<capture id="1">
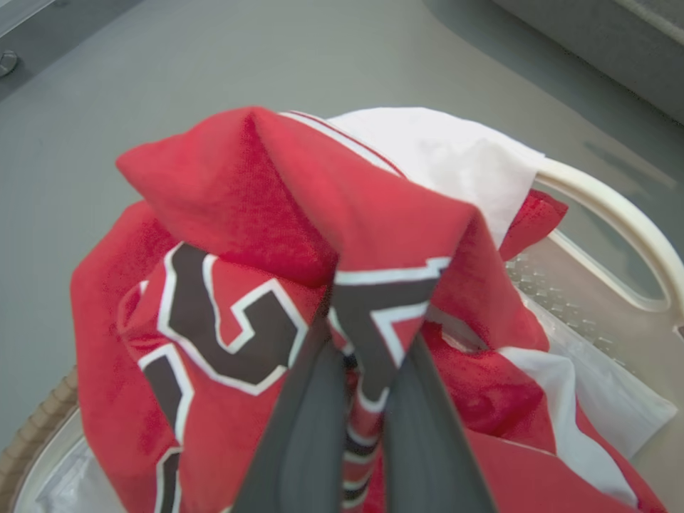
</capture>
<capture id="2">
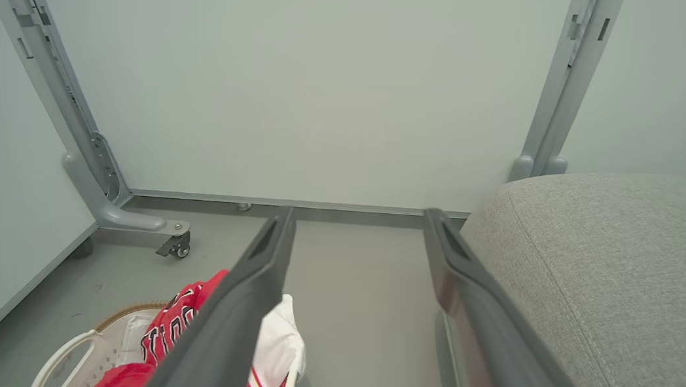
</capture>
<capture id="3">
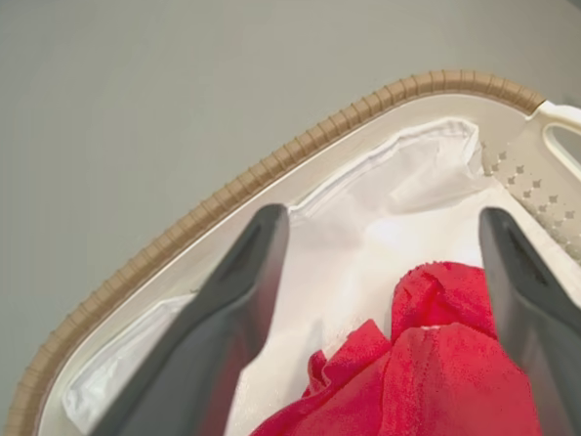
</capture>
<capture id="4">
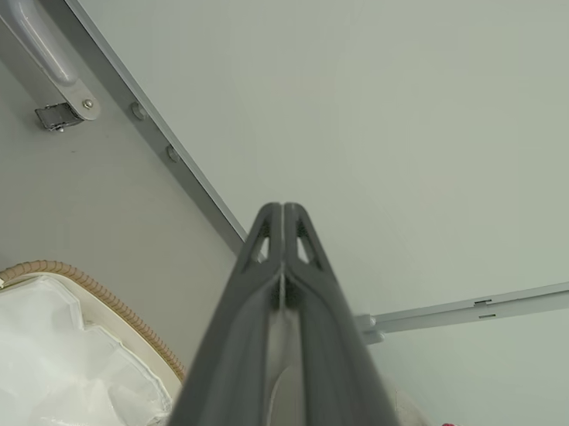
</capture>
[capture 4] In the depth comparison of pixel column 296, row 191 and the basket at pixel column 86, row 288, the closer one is the basket at pixel column 86, row 288.
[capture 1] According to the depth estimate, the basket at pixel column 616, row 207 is 14.1 centimetres from the camera.
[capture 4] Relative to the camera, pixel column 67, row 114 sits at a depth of 52.9 centimetres.
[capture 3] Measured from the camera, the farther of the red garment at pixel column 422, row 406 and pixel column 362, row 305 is pixel column 362, row 305.
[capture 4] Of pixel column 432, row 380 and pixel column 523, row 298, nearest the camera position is pixel column 523, row 298.
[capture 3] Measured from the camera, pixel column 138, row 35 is 44.8 centimetres away.
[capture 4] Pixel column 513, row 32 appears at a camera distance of 49.3 centimetres.
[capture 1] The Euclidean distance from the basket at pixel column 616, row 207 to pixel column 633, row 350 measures 8.4 centimetres.
